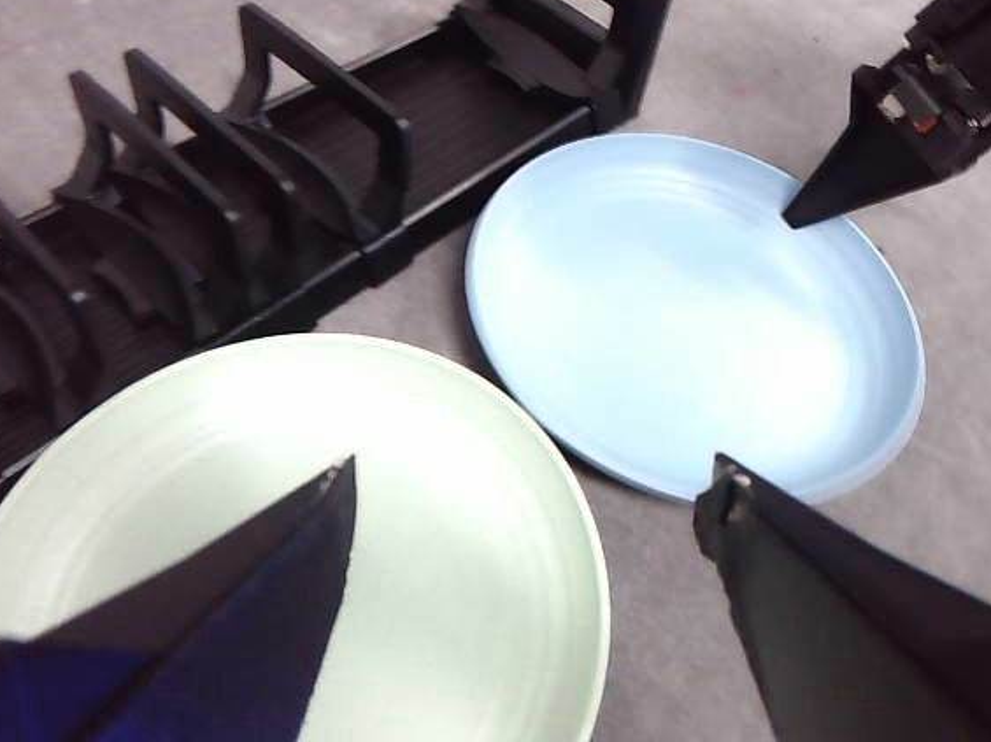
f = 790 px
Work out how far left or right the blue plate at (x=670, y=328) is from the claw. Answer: right 6 cm
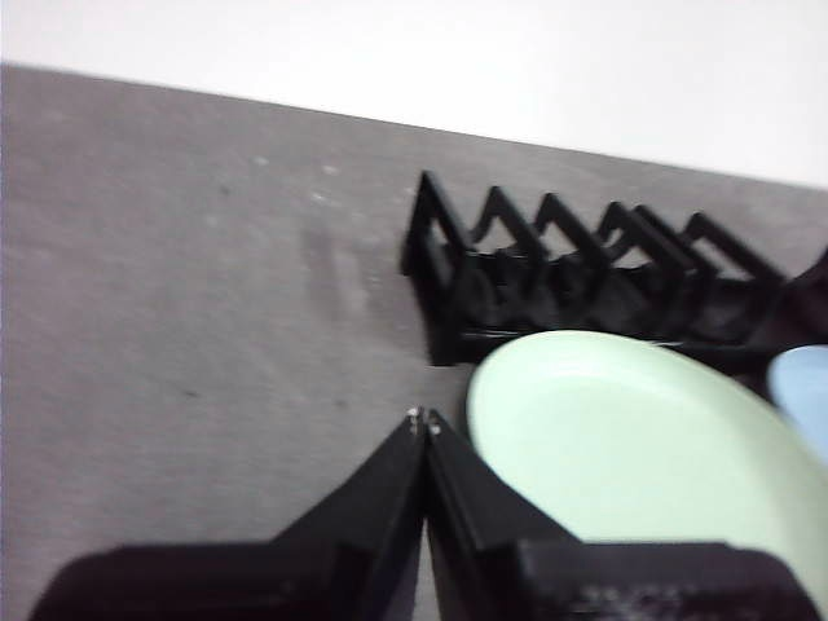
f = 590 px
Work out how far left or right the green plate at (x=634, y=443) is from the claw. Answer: right 12 cm
